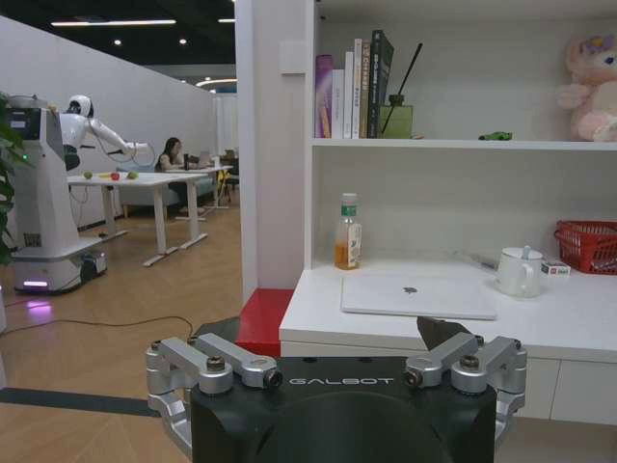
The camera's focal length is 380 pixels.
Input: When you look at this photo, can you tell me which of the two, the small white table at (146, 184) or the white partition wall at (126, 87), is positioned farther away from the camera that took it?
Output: The white partition wall.
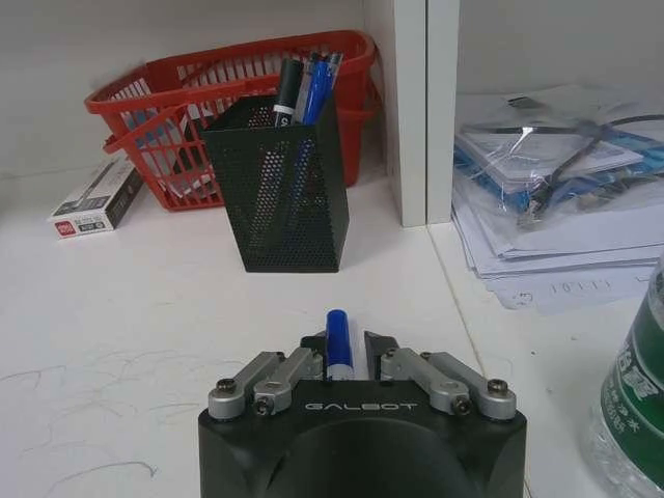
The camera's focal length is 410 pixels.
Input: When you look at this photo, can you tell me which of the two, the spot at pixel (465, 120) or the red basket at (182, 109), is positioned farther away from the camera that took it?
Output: The spot at pixel (465, 120).
